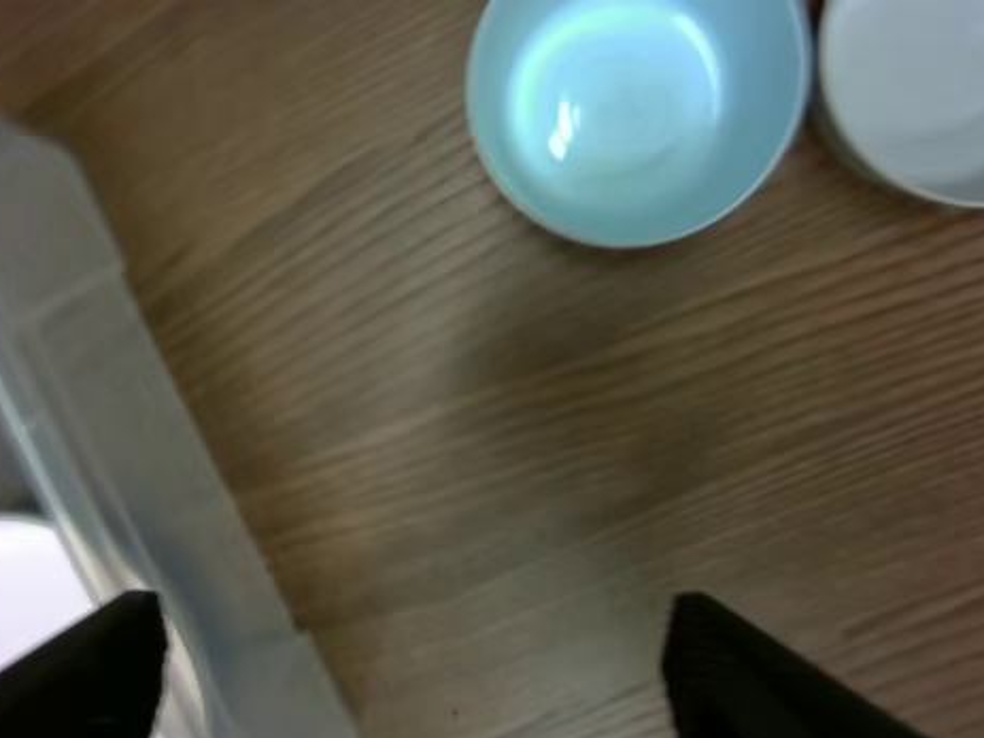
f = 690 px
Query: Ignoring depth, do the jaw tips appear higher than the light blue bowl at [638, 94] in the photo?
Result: no
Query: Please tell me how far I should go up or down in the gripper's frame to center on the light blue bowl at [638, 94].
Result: 6.0 centimeters up
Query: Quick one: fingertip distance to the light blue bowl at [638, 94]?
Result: 27.1 centimeters
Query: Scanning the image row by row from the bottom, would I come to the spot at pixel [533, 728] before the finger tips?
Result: yes
